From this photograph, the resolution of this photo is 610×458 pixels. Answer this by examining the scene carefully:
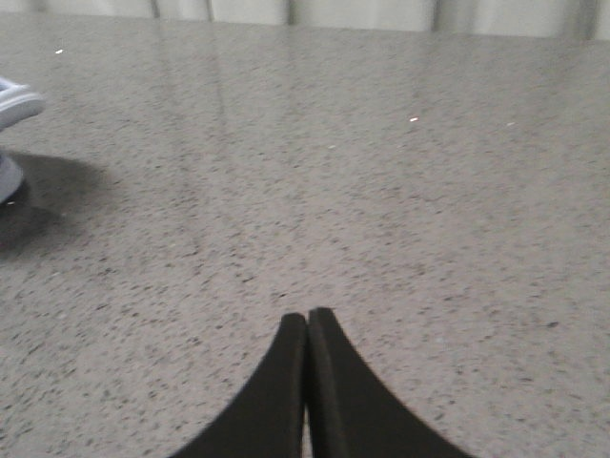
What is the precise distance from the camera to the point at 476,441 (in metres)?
0.177

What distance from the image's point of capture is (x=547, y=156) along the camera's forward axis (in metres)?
0.323

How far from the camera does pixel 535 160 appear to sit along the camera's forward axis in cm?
32.1

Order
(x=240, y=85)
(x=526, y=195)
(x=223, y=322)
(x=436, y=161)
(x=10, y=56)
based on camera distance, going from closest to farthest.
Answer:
(x=223, y=322), (x=526, y=195), (x=436, y=161), (x=240, y=85), (x=10, y=56)

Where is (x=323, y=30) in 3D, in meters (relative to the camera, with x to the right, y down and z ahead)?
(0.017, -0.216, 0.537)

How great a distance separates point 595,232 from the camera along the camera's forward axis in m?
0.264

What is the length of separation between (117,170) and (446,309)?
23.6 cm

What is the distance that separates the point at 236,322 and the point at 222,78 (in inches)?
11.37

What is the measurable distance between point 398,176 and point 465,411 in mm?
164

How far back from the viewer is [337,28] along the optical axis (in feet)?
1.765

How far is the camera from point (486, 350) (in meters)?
0.207

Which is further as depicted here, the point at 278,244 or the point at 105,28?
the point at 105,28

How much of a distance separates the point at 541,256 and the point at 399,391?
0.116 meters

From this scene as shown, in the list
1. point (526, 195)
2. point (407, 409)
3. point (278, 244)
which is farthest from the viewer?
point (526, 195)

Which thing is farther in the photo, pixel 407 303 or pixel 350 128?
pixel 350 128

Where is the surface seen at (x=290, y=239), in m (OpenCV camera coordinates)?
(-0.011, 0.011, 0.266)

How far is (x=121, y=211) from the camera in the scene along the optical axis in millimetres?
291

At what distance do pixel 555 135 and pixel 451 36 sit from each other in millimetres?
210

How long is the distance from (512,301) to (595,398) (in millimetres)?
53

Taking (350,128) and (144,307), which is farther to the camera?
(350,128)

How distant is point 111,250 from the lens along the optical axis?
264 mm

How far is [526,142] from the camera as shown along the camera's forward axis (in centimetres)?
33.8

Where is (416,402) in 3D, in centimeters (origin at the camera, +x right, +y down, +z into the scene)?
(4.3, 7.4, 18.9)
